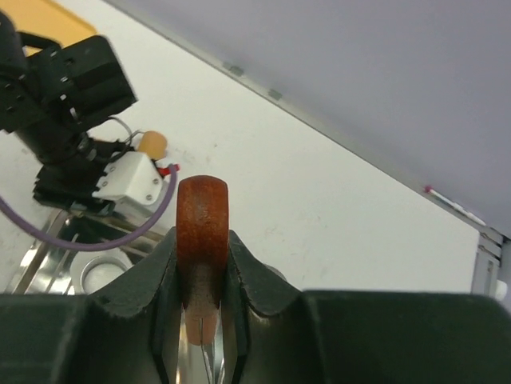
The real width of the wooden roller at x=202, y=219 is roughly fifteen millimetres.
